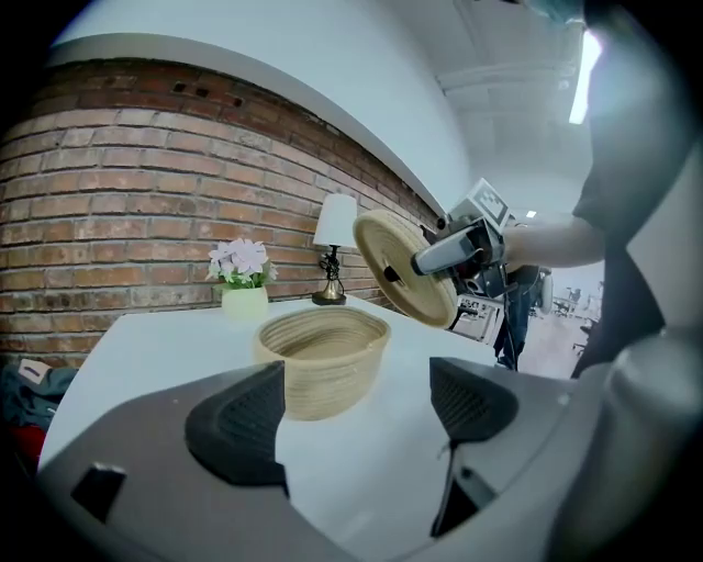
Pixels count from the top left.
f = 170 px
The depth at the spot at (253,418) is 5.2cm.
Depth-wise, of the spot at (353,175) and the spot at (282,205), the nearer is the spot at (282,205).
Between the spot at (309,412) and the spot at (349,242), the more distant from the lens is the spot at (349,242).
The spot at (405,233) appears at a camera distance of 17.8cm.
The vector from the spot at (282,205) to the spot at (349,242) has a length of 25.7cm.
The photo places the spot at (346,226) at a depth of 53.9cm.
